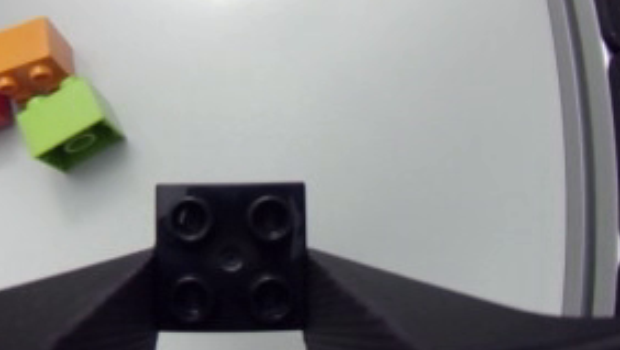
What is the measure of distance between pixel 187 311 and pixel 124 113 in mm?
128

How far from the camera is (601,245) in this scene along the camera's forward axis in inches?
7.04

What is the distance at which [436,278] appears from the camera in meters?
0.199

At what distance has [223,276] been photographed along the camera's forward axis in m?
0.095

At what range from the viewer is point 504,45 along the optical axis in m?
0.221

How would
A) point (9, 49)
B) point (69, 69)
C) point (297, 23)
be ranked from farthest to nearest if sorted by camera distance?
point (297, 23), point (69, 69), point (9, 49)

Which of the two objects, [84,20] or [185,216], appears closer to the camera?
[185,216]

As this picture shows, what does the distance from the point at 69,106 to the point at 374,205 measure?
4.92 inches

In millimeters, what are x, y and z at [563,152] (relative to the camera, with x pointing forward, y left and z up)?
(215, -121, 8)

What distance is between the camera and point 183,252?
94mm

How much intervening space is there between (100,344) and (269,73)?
6.30 inches

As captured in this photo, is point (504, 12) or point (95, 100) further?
point (504, 12)

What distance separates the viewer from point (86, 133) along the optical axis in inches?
6.94

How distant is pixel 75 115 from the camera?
16.5 cm

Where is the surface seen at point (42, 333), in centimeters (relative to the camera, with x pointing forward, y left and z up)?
(4.9, 2.9, -1.9)

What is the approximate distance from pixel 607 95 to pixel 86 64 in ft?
0.739

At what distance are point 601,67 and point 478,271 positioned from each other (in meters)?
0.101

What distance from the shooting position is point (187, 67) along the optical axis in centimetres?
20.4

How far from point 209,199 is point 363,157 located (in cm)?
11.5

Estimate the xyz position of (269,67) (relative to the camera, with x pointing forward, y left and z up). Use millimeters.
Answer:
(208, 17, 46)

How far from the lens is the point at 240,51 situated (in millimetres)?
208

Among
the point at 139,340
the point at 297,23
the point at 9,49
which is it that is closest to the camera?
the point at 139,340

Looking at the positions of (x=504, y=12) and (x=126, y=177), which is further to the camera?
(x=504, y=12)
